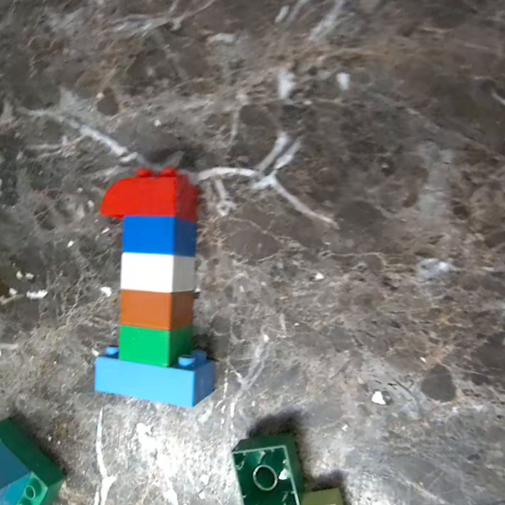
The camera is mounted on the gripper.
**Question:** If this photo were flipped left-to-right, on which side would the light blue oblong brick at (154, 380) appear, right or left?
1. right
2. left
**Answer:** 1

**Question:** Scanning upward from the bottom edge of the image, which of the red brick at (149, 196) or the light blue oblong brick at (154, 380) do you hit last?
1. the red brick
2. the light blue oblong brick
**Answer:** 1

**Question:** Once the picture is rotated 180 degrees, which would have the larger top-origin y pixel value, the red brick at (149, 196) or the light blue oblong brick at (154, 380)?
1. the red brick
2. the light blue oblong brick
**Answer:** 1

